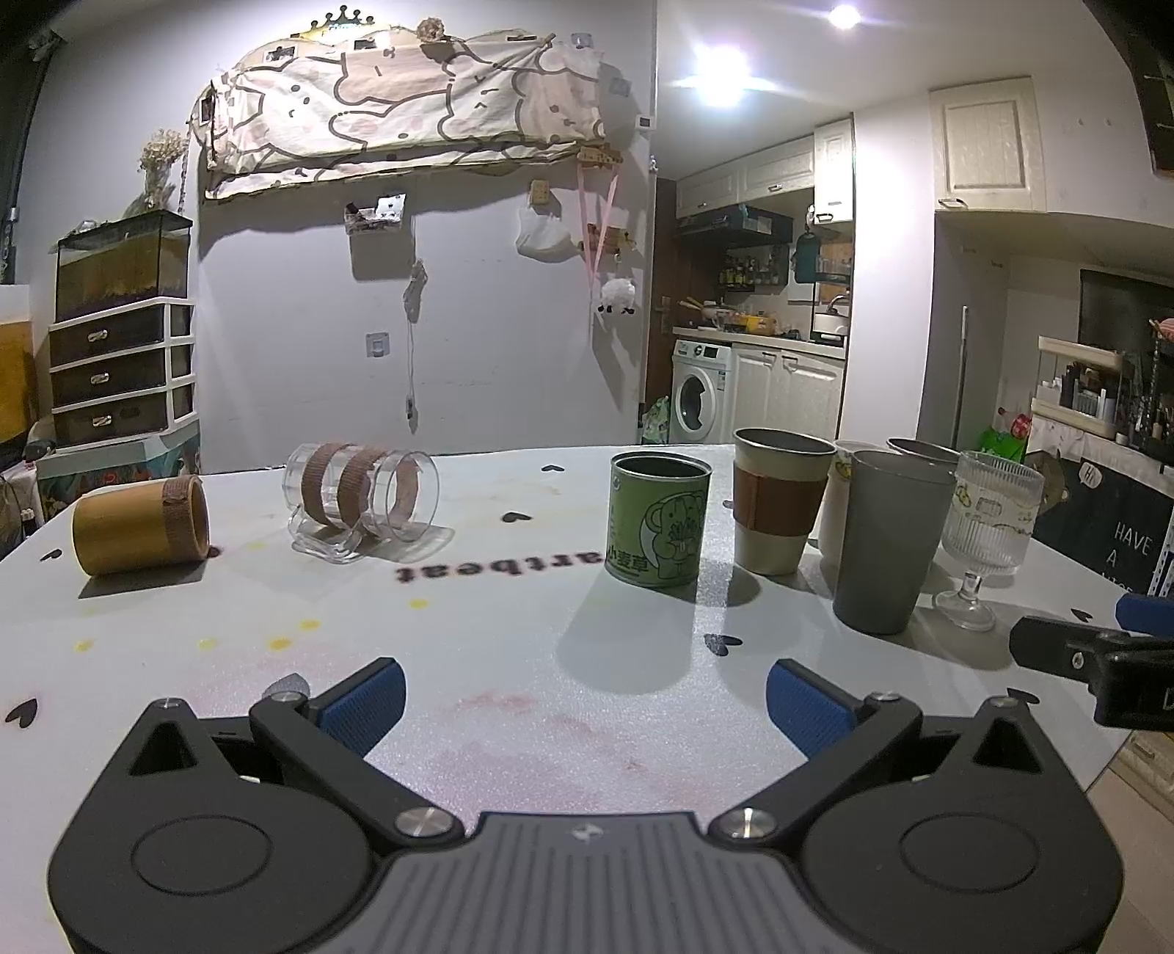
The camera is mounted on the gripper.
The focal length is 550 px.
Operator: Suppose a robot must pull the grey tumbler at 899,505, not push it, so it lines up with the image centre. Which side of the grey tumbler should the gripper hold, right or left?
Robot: left
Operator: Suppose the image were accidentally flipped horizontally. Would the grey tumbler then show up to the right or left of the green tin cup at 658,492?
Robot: left
